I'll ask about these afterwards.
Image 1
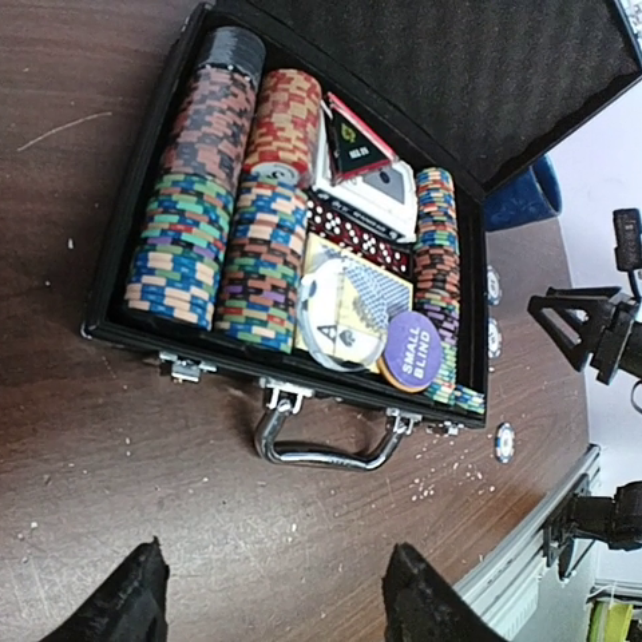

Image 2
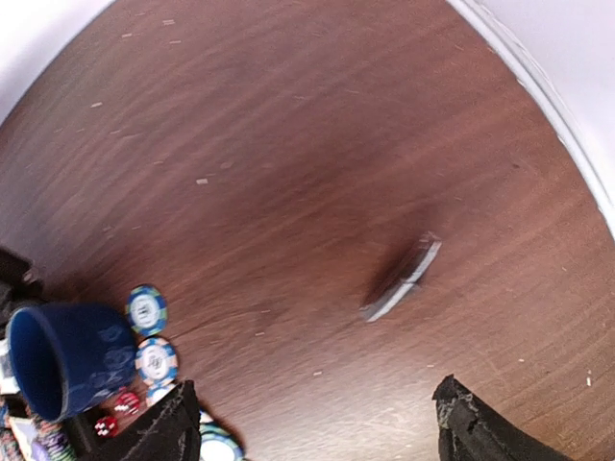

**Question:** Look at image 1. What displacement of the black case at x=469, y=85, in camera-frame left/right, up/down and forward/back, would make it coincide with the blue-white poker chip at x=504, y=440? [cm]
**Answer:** 8.4 to the right, then 29.5 down, then 11.8 forward

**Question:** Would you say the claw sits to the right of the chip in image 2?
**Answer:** yes

